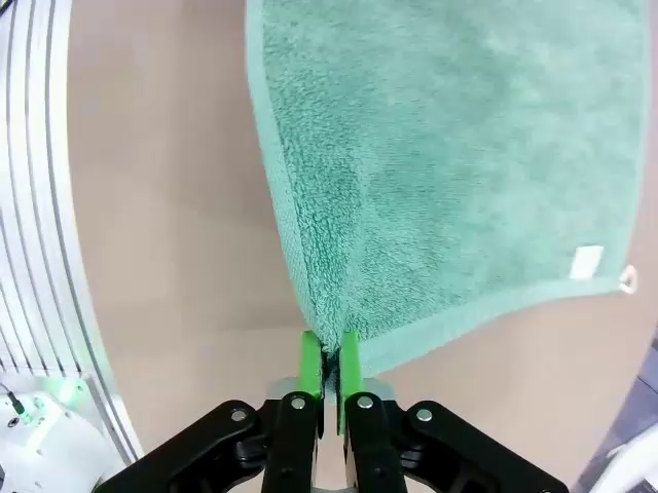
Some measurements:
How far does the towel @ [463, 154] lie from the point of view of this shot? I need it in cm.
20.2 cm
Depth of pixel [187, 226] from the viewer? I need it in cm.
21.2 cm
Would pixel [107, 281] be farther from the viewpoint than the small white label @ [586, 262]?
No
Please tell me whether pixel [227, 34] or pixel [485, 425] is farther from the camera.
Pixel [485, 425]
